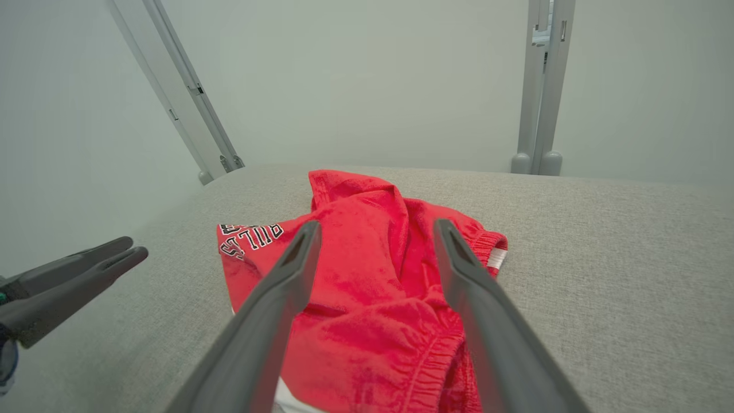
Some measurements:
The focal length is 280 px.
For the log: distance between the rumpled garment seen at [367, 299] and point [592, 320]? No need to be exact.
Straight-line distance, the rumpled garment seen at [367, 299] to point [592, 320]: 15 centimeters.

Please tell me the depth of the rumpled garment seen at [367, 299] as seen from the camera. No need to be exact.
Relative to the camera, the rumpled garment seen at [367, 299] sits at a depth of 20 centimeters.

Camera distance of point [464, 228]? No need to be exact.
In camera coordinates, point [464, 228] has a depth of 24 centimeters.

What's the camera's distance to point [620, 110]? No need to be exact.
The camera's distance to point [620, 110] comes out to 47 centimeters.

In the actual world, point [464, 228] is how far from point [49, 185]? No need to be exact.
From point [464, 228] to point [49, 185] it is 81 centimeters.

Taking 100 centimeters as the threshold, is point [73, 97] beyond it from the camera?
No

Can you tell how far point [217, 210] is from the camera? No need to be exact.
Along the camera's viewing axis, point [217, 210] is 45 centimeters out.

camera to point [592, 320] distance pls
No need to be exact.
Seen from the camera, point [592, 320] lies at a depth of 19 centimeters.

